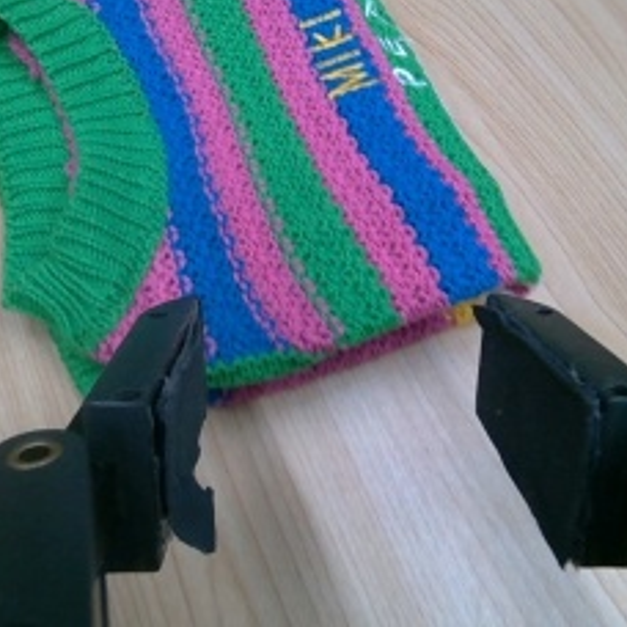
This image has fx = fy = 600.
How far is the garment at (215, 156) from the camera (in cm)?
16.6
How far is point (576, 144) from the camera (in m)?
0.22
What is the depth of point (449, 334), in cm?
17.2
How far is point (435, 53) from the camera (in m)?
0.23
